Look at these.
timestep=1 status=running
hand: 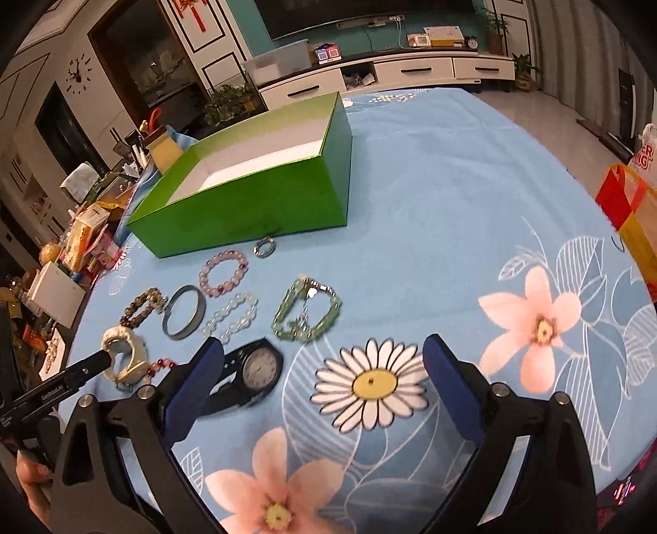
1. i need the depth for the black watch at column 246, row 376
14.1cm
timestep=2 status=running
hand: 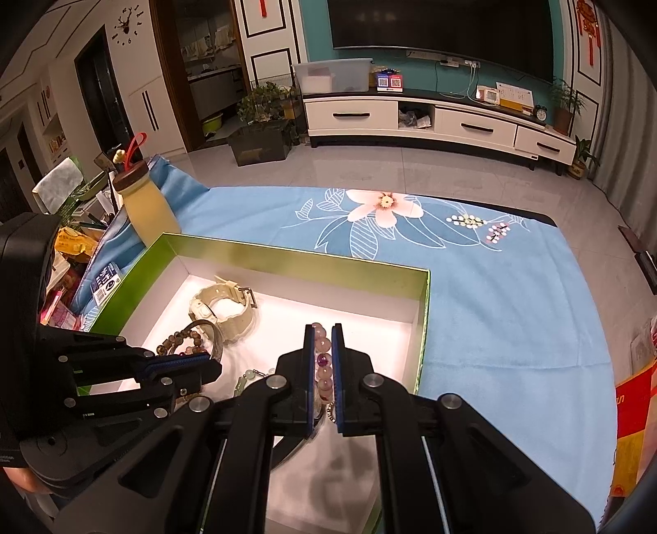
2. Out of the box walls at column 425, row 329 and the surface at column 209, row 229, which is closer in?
The box walls at column 425, row 329
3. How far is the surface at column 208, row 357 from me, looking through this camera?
15.8cm
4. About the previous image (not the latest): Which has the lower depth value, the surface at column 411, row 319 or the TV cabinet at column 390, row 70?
The surface at column 411, row 319
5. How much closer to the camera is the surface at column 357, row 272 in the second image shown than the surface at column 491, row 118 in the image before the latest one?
9.9cm
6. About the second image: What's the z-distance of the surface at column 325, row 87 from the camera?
132.2cm
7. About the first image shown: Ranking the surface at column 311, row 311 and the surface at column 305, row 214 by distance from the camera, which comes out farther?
The surface at column 305, row 214
